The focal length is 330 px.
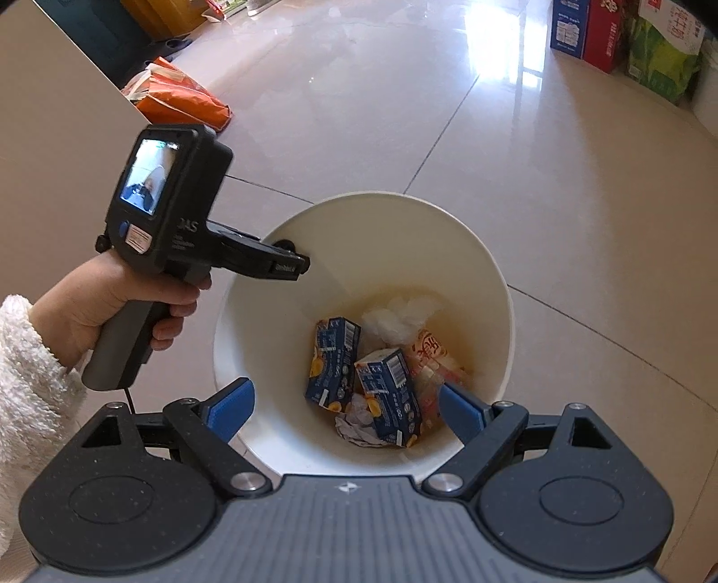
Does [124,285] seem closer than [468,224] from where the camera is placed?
Yes

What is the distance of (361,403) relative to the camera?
416 mm

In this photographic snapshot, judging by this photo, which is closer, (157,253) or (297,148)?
(157,253)

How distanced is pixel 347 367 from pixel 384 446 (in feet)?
0.359

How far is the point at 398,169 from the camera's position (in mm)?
625

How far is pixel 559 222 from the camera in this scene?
51.0 cm

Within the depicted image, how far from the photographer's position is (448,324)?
1.283 feet

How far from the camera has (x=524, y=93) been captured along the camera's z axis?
62.6cm

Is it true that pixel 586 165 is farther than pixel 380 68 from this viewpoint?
No

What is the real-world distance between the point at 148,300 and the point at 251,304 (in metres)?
0.134

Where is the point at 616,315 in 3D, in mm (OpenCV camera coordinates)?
(441, 15, 433)

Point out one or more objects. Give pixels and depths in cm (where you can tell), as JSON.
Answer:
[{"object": "white trash bin", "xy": [496, 278]}, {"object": "red-and-white wrapper", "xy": [430, 354], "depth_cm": 39.5}, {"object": "white plastic bag", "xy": [404, 314], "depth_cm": 41.6}, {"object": "orange bag", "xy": [179, 96], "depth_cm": 68.3}, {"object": "beige panel", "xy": [45, 112]}, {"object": "green sack", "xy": [663, 58]}]

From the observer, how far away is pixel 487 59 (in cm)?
69.6

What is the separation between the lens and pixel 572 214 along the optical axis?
19.96 inches

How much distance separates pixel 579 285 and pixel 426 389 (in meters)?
0.329

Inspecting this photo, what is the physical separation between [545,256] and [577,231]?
0.093 metres

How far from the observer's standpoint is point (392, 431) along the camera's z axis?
38.9 cm

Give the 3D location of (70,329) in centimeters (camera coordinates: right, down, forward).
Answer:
(-20.5, 1.7, 18.3)
